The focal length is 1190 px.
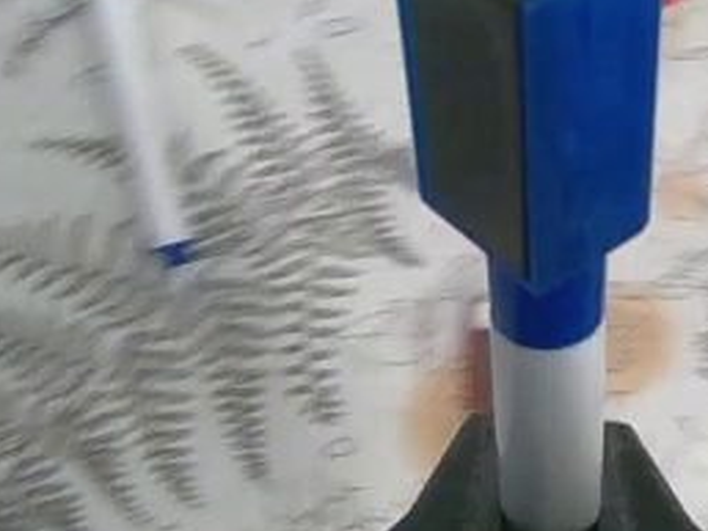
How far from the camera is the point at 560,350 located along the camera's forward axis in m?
0.09

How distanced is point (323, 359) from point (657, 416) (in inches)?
3.45

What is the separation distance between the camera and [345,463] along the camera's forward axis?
0.30m

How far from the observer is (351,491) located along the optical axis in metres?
0.30

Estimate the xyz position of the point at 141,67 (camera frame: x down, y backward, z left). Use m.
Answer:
(-0.048, -0.302, 0.049)

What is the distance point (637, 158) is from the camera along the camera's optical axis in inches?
2.90

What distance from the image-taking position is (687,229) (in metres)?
0.30

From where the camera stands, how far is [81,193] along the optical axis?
0.998 feet

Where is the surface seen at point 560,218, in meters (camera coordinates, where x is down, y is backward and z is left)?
(-0.003, -0.074, -0.013)

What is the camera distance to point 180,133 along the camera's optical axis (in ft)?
1.00

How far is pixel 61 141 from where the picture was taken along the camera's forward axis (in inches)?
11.97

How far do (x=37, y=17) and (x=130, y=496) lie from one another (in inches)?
4.65

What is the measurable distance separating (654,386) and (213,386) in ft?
0.37

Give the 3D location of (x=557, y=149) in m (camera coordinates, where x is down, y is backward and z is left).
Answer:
(-0.007, -0.070, -0.012)

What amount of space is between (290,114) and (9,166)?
0.07 m

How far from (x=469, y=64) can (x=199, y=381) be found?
24.2cm

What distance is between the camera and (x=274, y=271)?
0.997ft
